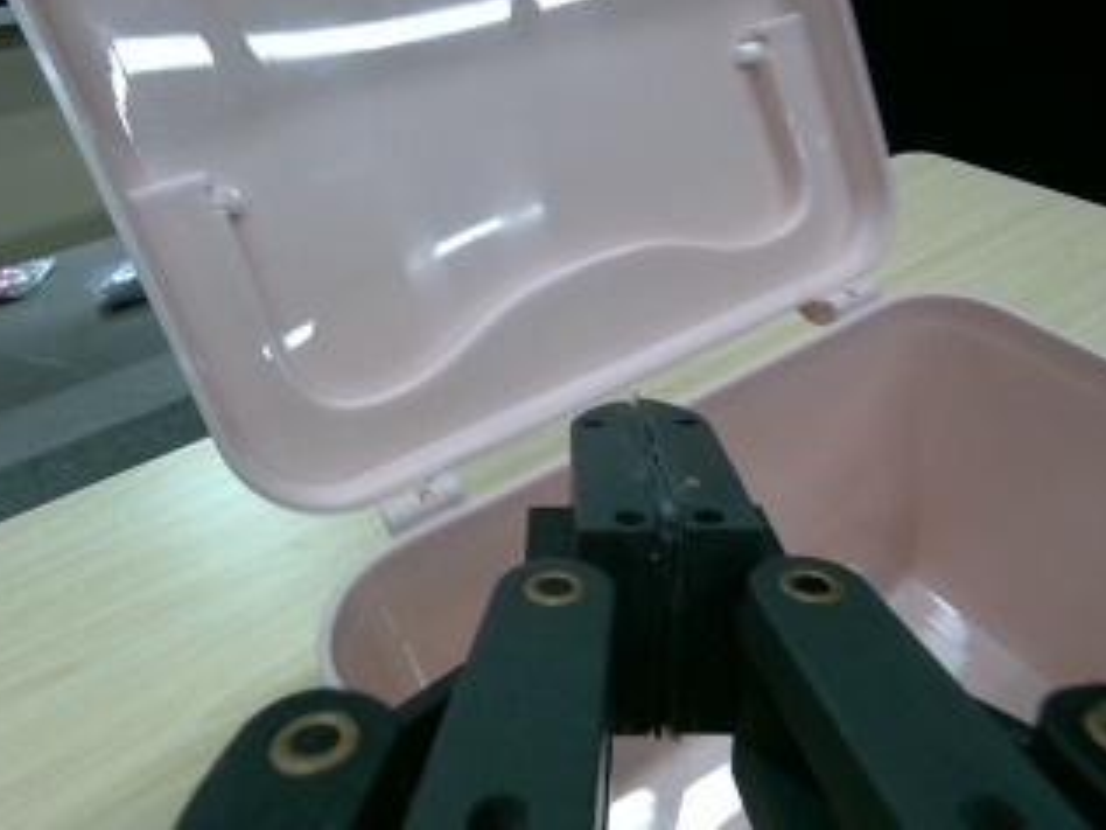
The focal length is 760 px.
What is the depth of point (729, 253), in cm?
22.6
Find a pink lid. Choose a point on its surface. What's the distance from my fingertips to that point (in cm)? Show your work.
Where the fingertips would meet: at (637, 461), depth ≈ 11.4 cm
Pink lid: at (467, 194), depth ≈ 19.6 cm
Ahead = object depth - fingertip depth = 19.6 - 11.4 = 8.2 cm
Right of the fingertips ≈ -3.7 cm
Down from the fingertips ≈ -6.3 cm
Total distance = √(ahead² + right² + down²) = √(8.2² + (-3.7)² + (-6.3)²) = 11.0 cm
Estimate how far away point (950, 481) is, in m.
0.27
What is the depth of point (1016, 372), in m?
0.24
